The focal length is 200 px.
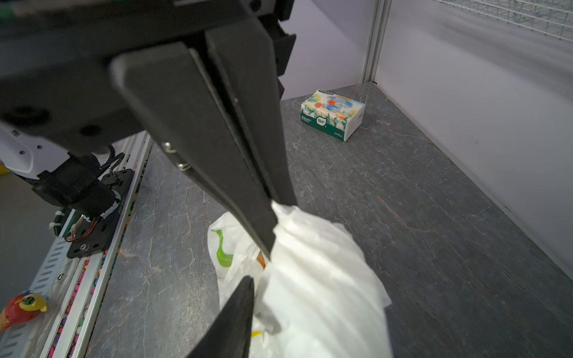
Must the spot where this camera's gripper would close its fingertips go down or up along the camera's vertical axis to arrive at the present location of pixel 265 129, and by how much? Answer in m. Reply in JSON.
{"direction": "up", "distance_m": 0.064}

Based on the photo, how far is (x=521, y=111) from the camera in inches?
13.19

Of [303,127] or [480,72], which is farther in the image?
[303,127]

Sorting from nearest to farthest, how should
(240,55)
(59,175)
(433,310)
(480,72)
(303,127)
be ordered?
(240,55)
(433,310)
(59,175)
(480,72)
(303,127)

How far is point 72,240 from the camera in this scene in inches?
15.49

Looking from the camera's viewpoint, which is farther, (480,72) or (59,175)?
(480,72)

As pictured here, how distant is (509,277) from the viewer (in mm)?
299

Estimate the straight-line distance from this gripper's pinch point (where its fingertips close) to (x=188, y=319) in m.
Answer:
0.30

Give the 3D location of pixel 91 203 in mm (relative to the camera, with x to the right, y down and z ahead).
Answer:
(-391, 58, 395)

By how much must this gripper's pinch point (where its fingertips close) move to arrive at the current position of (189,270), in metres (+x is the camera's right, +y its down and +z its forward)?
(-0.171, 0.109, 0.253)

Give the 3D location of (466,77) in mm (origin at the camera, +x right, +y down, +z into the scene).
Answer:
(360, -180, 408)

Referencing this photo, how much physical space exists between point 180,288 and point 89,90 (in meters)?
0.36

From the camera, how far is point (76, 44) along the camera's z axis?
4.8cm

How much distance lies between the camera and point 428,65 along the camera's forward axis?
0.48 meters

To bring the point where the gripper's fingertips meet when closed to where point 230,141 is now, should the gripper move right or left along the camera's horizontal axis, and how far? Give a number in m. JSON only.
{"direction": "left", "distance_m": 0.017}

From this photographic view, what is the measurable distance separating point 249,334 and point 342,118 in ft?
1.50

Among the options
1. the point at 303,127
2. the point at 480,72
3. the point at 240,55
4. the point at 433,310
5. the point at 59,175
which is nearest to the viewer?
the point at 240,55

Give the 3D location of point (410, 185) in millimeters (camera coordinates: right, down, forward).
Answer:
(248, 25, 413)

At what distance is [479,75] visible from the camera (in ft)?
1.27

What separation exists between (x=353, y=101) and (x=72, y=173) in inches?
22.89

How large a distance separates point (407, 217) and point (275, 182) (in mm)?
381

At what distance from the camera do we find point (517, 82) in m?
0.33

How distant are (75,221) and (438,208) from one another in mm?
753

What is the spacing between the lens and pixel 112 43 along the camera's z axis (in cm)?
5.1

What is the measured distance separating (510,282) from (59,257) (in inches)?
30.21

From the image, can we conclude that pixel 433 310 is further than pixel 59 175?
No

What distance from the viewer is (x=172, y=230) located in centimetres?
39.7
